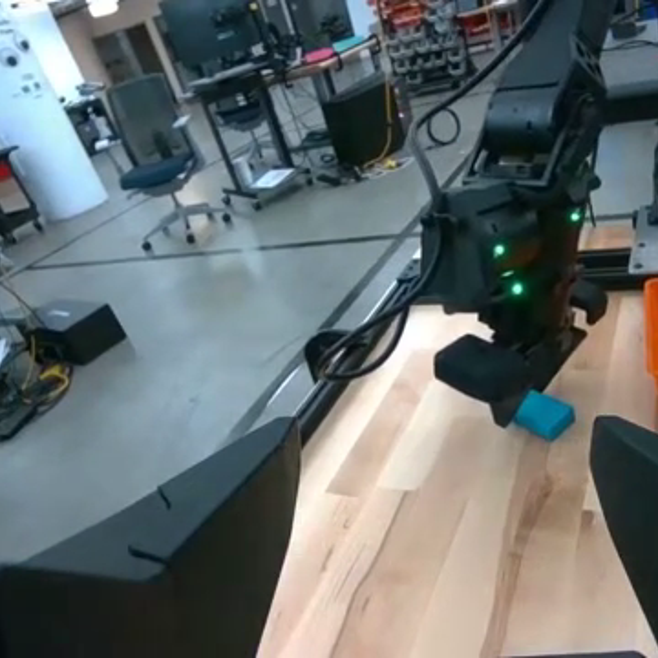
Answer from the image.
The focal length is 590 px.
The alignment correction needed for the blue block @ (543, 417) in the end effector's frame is 11.6 centimeters to the right and 18.6 centimeters down.
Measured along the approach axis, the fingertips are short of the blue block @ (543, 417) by 36.0 centimeters.
